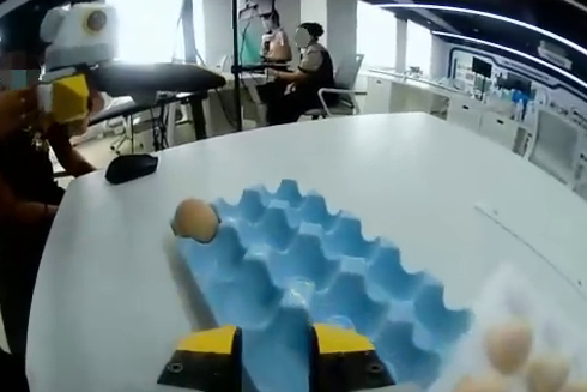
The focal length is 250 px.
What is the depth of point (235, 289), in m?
0.169
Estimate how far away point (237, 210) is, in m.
0.257
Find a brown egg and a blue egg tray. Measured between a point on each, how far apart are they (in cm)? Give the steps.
Brown egg: pixel (195, 219), depth ≈ 20.7 cm
Blue egg tray: pixel (286, 264), depth ≈ 18.6 cm
Offset in the image plane ≈ 8.3 cm
Depth offset = 20.7 − 18.6 = 2.1 cm
Straight-line distance = √(offset in the image plane² + depth offset²) = √(8.3² + 2.1²) = 8.6 cm
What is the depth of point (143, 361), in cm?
13.9
